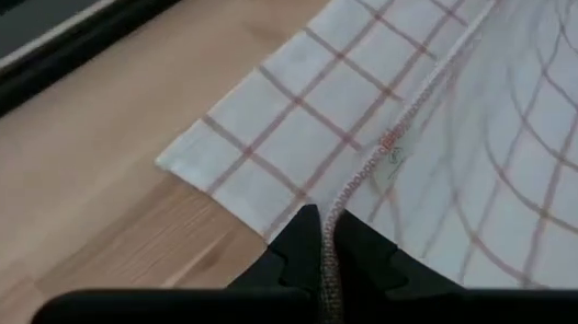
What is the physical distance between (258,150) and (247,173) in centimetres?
2.2

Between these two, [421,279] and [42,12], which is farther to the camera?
[42,12]

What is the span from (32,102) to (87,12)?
0.09 m

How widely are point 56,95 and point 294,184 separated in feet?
0.69

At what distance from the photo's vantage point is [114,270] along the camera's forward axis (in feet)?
0.86

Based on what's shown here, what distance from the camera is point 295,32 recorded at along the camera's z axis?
0.34 m

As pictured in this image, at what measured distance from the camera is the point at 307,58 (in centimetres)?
33.3

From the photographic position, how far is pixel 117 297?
0.114 ft

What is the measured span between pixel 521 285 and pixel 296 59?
268 mm

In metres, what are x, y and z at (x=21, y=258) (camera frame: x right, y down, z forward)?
(-0.196, 0.071, 0.258)

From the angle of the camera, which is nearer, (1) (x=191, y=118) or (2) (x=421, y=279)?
(2) (x=421, y=279)

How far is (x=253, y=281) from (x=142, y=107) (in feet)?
0.89

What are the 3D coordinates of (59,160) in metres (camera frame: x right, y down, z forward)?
(-0.180, -0.001, 0.278)

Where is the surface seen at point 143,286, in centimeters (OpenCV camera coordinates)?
(-10.5, 9.0, 25.6)

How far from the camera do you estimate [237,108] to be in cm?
30.8

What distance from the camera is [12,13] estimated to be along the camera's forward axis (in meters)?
0.30

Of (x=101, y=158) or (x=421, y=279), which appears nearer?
(x=421, y=279)

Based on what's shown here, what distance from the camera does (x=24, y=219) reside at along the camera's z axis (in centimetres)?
26.6

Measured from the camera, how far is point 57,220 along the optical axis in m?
0.27

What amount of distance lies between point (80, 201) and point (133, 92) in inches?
3.87

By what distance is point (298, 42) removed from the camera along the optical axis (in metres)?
0.34
